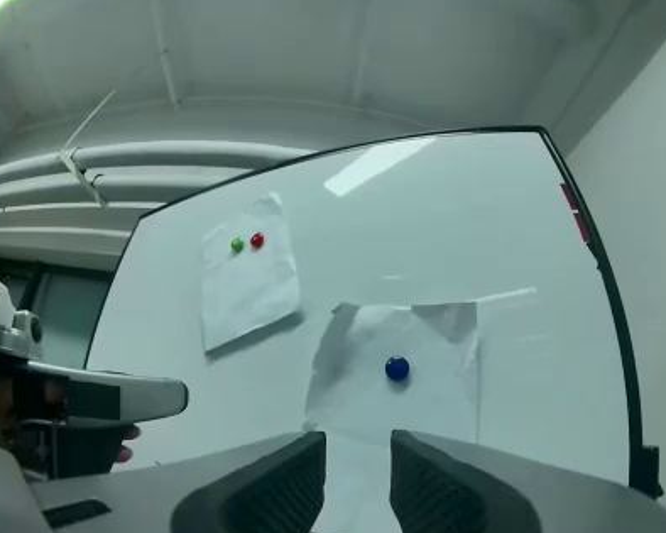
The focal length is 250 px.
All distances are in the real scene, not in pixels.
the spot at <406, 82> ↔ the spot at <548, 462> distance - 2182mm.
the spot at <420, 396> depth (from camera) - 265mm.
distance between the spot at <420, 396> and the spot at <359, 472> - 119mm.
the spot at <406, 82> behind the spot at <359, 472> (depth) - 1417mm.
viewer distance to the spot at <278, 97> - 1884mm.
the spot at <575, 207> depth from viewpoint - 308mm.
